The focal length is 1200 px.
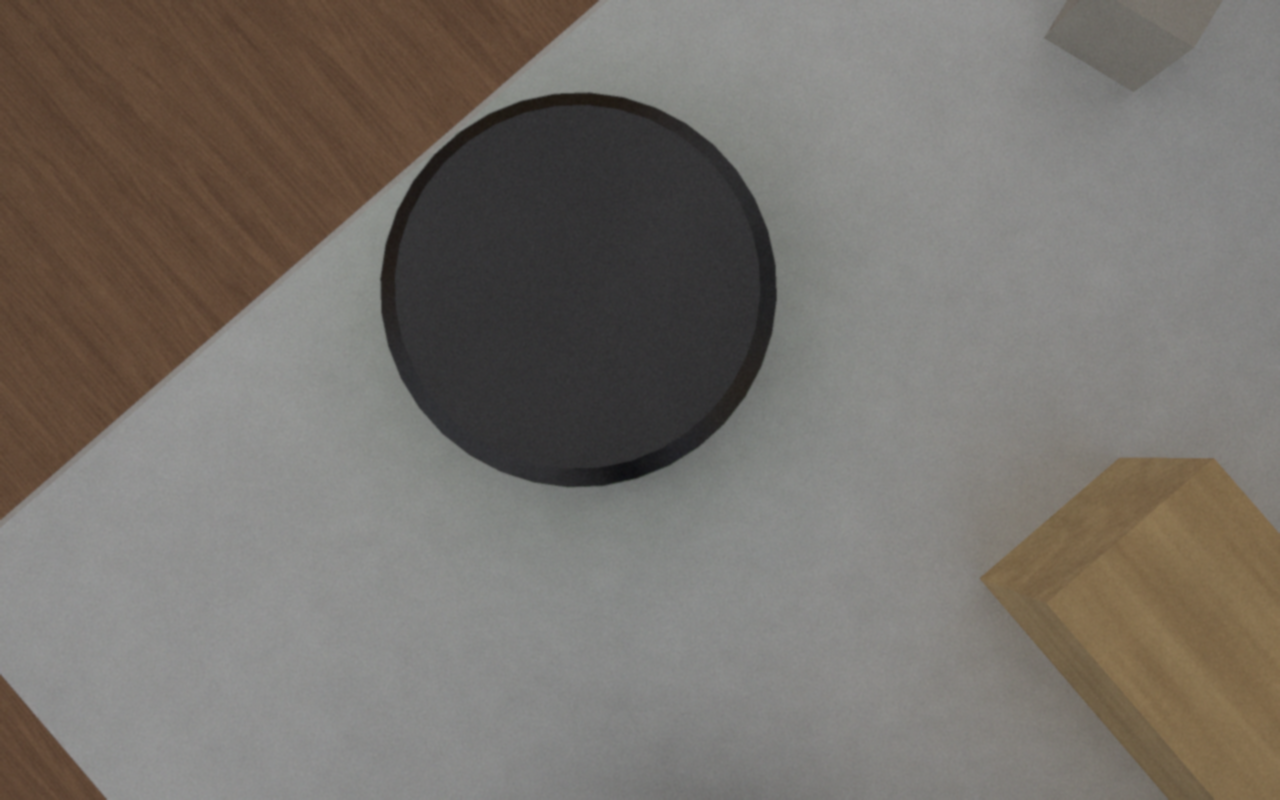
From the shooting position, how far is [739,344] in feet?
0.83

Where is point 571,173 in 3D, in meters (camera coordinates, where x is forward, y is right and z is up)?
(0.253, -0.014, 0.048)

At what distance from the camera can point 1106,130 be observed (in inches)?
11.38

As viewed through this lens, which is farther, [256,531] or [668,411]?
[256,531]

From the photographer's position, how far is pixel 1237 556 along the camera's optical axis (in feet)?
0.78

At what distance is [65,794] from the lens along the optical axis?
107.6 centimetres

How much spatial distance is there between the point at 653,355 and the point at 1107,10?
0.13m

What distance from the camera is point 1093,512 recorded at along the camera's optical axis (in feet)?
0.87

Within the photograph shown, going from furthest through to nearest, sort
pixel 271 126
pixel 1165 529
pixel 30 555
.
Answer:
pixel 271 126
pixel 30 555
pixel 1165 529

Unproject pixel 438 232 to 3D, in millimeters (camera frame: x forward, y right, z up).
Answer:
(253, -43, 35)

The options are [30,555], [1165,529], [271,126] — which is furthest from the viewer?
[271,126]

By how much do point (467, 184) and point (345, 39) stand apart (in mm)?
931

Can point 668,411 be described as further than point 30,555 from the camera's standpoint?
No

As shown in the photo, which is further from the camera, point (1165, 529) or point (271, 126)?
point (271, 126)

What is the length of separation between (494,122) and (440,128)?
88.3cm

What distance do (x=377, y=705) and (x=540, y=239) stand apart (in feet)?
0.39

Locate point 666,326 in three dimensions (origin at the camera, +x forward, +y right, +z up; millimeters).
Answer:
(252, 6, 15)

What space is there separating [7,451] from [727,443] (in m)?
1.00

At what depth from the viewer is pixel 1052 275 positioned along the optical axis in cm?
28.8

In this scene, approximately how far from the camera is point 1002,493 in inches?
11.23

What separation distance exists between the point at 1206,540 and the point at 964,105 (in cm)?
11.7

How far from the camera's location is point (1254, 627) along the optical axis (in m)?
0.24

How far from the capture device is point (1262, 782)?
0.773 ft
